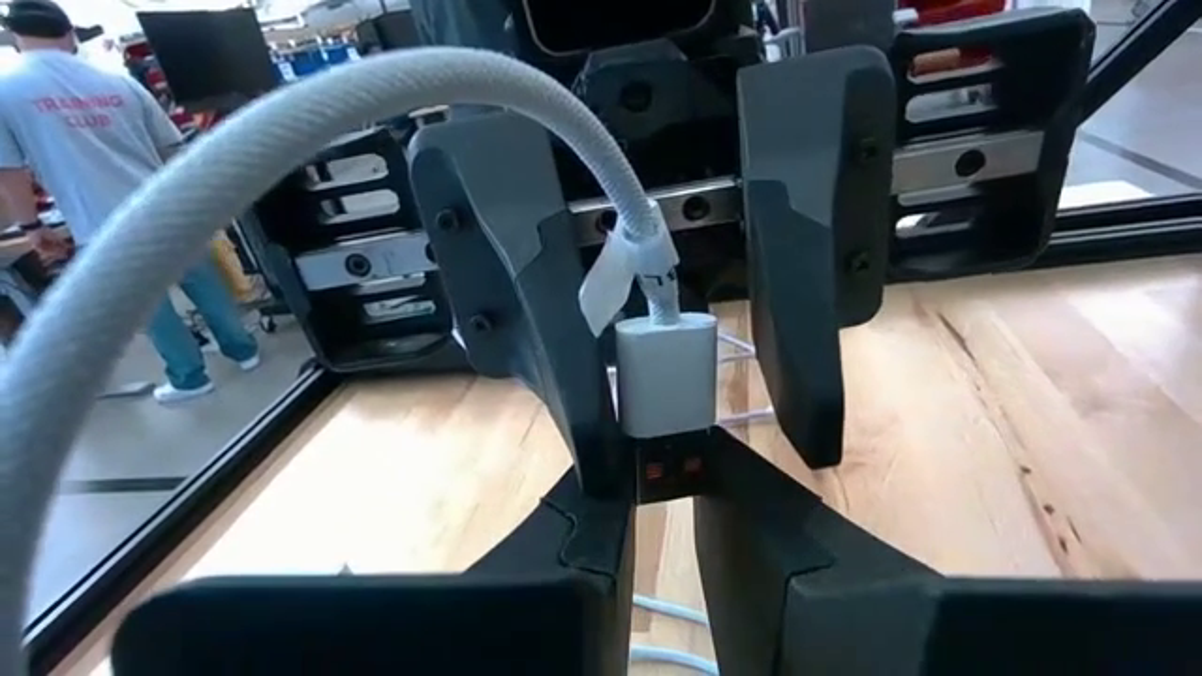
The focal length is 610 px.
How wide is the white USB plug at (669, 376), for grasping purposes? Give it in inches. approximately 0.6 in
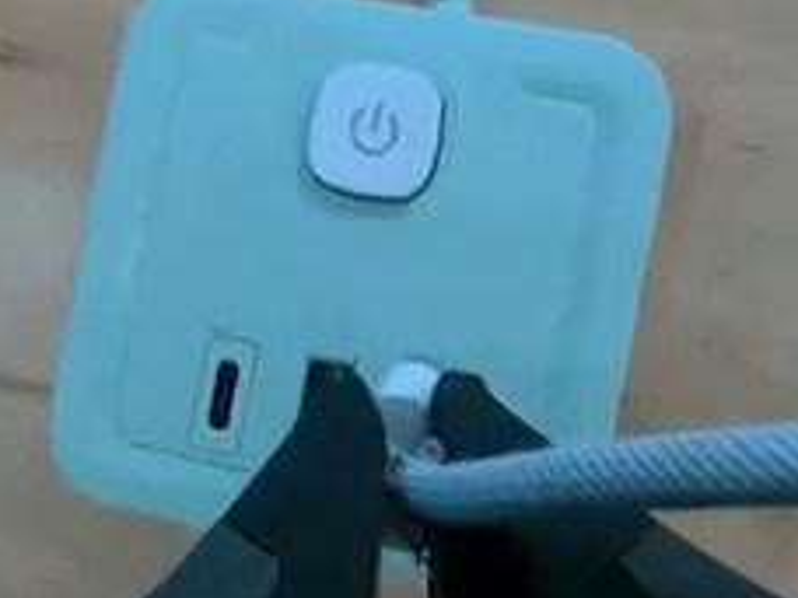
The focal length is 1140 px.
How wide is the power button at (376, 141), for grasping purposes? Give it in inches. approximately 0.6 in
